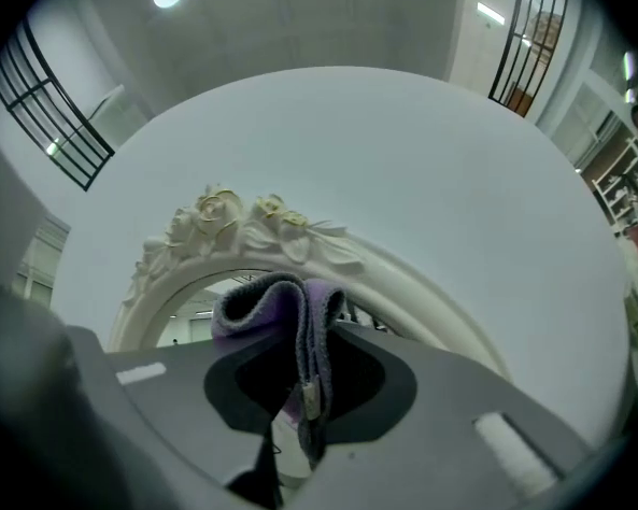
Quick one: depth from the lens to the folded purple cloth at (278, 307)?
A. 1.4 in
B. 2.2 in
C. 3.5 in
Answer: C. 3.5 in
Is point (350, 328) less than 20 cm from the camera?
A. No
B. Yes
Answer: B. Yes
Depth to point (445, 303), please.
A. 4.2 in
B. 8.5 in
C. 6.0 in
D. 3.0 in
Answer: A. 4.2 in
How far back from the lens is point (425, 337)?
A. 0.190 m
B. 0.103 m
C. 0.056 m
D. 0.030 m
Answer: B. 0.103 m
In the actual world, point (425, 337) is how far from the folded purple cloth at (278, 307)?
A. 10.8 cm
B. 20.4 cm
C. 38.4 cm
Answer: A. 10.8 cm
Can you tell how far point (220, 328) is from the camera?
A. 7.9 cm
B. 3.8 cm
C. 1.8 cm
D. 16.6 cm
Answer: A. 7.9 cm
